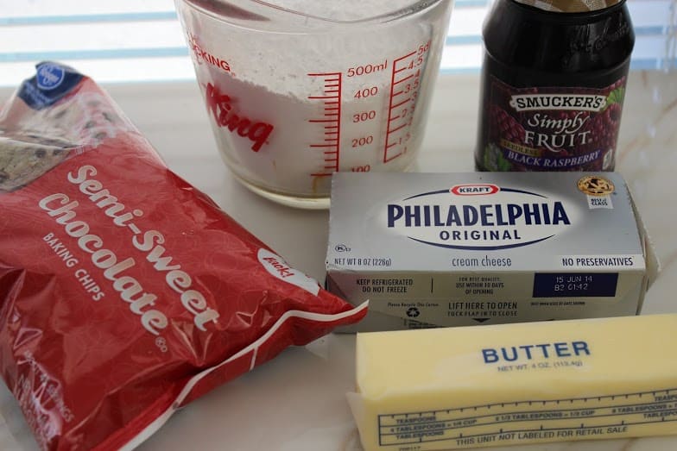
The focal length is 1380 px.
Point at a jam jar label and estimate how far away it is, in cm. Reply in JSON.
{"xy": [551, 127], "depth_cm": 57.9}
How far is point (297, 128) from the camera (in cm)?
58.1
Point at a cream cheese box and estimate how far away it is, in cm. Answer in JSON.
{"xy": [487, 247], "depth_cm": 55.4}
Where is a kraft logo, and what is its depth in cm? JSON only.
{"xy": [475, 190], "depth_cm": 58.2}
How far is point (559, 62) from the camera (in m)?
0.56
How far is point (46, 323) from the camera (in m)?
0.53
